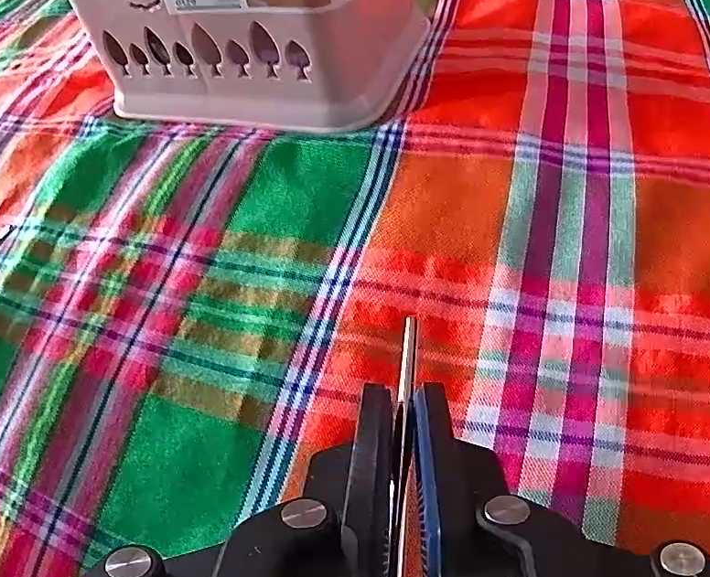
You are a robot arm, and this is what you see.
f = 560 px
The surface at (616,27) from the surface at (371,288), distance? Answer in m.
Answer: 0.184
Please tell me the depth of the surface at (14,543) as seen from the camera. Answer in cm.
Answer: 14.2
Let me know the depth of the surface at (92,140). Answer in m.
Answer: 0.248
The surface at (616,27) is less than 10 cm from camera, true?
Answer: No.
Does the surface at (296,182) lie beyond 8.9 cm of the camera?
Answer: Yes.
